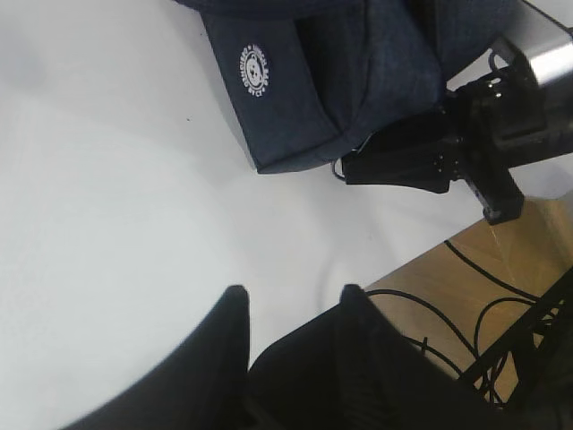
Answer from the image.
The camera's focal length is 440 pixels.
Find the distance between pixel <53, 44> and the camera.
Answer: 30.6 centimeters
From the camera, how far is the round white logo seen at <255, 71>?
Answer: 28.6 centimeters
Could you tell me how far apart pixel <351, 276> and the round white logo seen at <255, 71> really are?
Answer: 18.6 centimeters
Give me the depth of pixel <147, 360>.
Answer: 31.0 centimeters
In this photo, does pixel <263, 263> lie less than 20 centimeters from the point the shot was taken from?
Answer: nope
